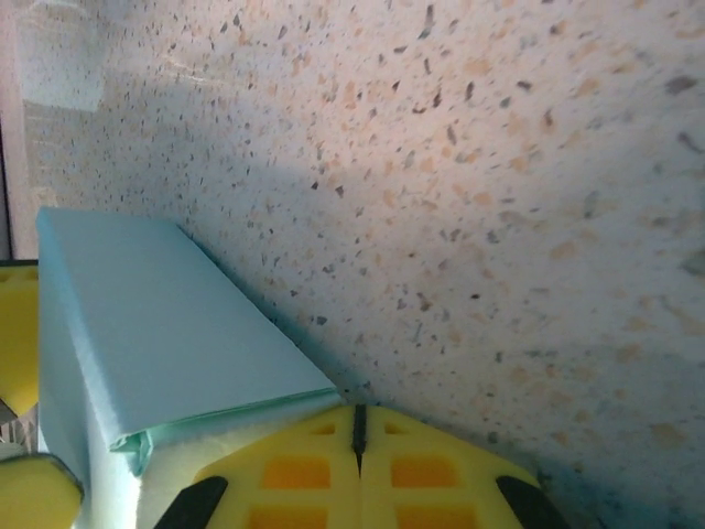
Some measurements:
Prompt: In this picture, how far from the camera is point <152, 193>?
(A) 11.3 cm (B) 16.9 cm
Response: (B) 16.9 cm

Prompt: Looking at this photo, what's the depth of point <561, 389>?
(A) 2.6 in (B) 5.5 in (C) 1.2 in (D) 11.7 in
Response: (A) 2.6 in

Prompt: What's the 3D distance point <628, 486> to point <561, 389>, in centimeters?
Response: 1.5 cm

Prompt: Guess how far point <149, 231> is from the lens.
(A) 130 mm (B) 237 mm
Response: (A) 130 mm

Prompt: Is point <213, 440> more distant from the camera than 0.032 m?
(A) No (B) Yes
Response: (B) Yes

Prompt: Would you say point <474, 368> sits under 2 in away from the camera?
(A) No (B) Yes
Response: (A) No

